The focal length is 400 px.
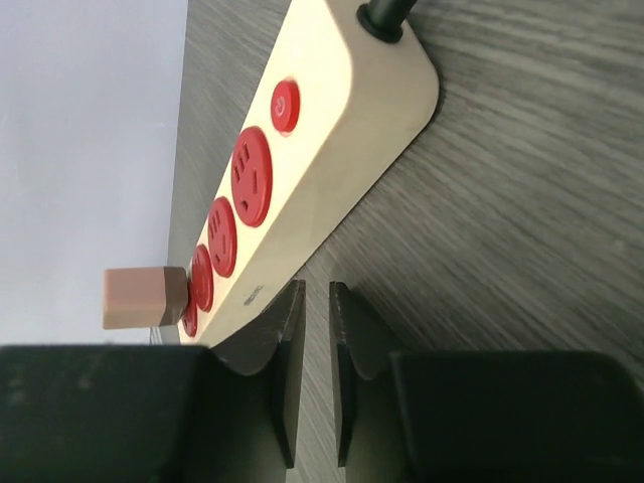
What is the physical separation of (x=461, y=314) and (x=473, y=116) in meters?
0.050

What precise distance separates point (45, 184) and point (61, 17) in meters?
0.166

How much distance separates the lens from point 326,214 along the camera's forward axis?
13.4cm

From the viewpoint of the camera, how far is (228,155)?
0.828 feet

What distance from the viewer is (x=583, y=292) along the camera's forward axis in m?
0.076

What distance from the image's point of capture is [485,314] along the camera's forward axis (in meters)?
0.095

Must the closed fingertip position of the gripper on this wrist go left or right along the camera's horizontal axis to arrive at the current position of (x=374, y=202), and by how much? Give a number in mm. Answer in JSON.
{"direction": "right", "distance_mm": 20}

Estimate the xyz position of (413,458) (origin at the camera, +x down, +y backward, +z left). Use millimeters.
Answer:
(18, -33, -8)

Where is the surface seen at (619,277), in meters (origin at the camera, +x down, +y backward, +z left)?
(0.007, -0.071, -0.054)

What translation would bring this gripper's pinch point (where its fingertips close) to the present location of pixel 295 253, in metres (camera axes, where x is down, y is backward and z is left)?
(-0.013, -0.006, 0.008)

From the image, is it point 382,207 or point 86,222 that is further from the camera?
point 86,222

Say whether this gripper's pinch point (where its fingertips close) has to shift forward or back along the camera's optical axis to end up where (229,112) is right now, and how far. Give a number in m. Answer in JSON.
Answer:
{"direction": "forward", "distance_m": 0.097}

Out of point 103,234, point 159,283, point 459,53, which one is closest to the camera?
point 459,53

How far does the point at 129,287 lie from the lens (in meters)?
0.217

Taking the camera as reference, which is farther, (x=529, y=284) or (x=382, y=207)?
(x=382, y=207)

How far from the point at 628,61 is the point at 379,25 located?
0.052 metres

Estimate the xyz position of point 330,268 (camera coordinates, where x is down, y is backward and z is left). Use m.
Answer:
(0.011, -0.155, -0.003)

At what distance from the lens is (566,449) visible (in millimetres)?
29

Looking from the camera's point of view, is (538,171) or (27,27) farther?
(27,27)

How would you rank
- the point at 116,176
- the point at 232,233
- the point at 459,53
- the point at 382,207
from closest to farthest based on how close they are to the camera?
the point at 459,53 < the point at 382,207 < the point at 232,233 < the point at 116,176

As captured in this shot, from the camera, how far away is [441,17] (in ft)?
0.334

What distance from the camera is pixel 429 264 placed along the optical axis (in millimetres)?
110

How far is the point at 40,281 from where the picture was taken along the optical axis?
471 millimetres

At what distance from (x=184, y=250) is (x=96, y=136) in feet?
0.513

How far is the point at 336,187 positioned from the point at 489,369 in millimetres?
92

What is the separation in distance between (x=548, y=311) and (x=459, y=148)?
4.4 centimetres

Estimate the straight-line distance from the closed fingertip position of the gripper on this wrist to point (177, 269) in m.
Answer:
0.120
